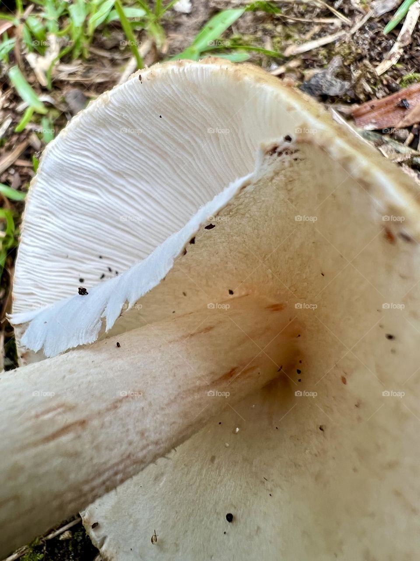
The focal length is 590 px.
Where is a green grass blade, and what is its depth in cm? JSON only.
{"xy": [249, 48], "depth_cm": 22.8}
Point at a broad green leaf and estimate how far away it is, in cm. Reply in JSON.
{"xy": [215, 28], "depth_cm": 23.1}
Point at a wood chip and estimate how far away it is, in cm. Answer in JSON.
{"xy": [312, 44], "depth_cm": 23.3}
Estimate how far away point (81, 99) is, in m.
0.24
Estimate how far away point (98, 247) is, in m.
0.18
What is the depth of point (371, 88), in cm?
22.0
